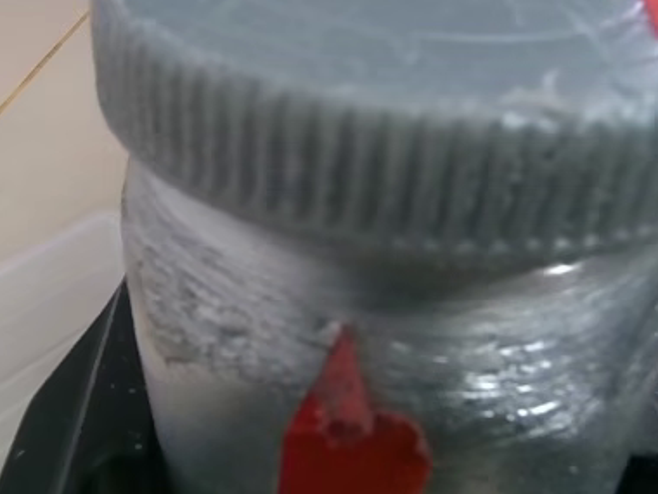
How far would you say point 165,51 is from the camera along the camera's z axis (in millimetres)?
50

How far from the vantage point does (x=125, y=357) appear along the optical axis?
0.068 meters

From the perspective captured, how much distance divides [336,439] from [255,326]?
1.1 cm

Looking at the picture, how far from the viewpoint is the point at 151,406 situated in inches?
2.44

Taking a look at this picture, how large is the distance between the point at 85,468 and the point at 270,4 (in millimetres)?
42

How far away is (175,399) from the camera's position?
0.058 meters

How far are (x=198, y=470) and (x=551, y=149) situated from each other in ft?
0.128

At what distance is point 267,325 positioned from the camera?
2.18 inches

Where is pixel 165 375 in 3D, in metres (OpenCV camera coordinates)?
(-0.014, 0.011, 0.058)

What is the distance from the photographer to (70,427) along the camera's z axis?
0.061 m

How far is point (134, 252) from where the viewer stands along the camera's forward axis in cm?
5.9

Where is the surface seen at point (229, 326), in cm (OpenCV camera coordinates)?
(-0.8, 0.6, 5.5)

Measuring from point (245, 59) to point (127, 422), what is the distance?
0.034 metres

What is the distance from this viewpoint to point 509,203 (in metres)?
0.049

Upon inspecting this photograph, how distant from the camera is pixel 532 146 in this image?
4.6cm

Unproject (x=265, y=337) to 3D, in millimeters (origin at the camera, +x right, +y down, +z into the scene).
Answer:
(-5, 7, 56)
